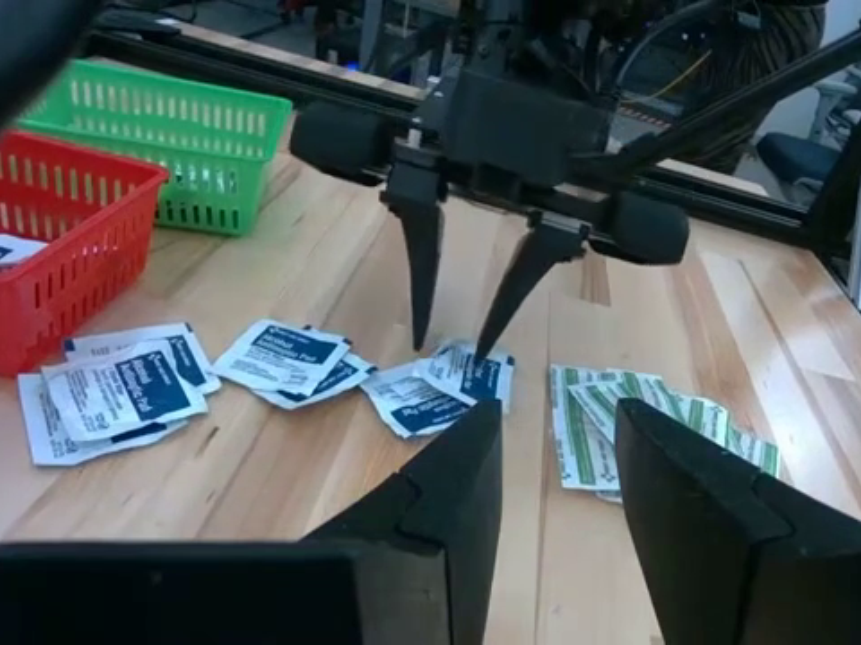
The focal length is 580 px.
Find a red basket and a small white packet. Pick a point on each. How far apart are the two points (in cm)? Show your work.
Red basket: at (49, 190), depth ≈ 28.7 cm
Small white packet: at (280, 359), depth ≈ 27.4 cm
Offset across the image ≈ 14.8 cm
Depth offset = 28.7 - 27.4 = 1.3 cm
Distance = √(offset across the image² + depth offset²) = √(14.8² + 1.3²) = 14.9 cm
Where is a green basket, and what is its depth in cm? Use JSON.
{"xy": [201, 128], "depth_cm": 39.3}
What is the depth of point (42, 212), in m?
0.292
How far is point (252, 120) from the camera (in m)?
0.399
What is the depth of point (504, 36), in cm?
23.7
